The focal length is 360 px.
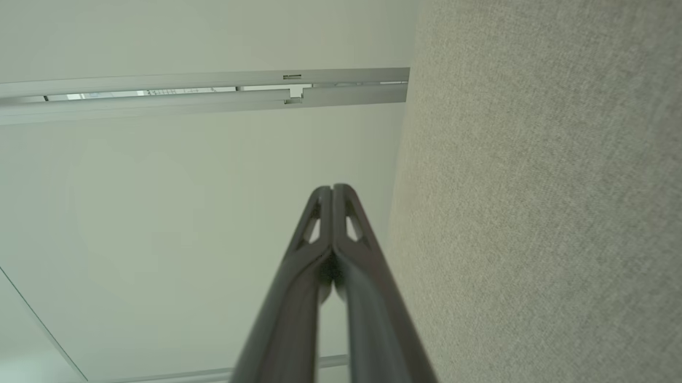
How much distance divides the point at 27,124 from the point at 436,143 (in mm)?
701

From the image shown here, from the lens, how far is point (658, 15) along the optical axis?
0.403 ft

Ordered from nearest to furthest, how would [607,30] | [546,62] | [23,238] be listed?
[607,30]
[546,62]
[23,238]

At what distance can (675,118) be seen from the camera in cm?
12.2

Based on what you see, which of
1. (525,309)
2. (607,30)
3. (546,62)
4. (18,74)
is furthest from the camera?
(18,74)

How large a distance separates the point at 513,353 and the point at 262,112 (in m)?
0.544

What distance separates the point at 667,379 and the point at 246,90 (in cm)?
61.2

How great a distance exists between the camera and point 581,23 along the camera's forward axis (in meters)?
0.153

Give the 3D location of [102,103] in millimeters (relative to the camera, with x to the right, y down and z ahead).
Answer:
(-415, -152, 582)

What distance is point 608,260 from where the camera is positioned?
0.509ft

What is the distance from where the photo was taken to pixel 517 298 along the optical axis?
0.717ft

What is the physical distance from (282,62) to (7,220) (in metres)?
0.668

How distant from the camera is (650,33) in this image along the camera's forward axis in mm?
126

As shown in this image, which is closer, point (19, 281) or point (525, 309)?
point (525, 309)

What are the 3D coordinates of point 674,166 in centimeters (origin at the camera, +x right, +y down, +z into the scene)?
(11.5, -0.8, 12.5)

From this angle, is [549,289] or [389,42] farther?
[389,42]

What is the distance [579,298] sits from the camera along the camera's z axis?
0.173 metres

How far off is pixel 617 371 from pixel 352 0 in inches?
22.59

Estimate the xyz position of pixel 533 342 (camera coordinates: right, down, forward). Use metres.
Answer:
(0.108, 0.085, 0.209)

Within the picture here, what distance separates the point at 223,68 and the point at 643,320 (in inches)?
23.83

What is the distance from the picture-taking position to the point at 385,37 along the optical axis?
0.616 metres

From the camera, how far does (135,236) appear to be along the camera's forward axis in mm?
770

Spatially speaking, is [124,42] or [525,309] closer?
[525,309]
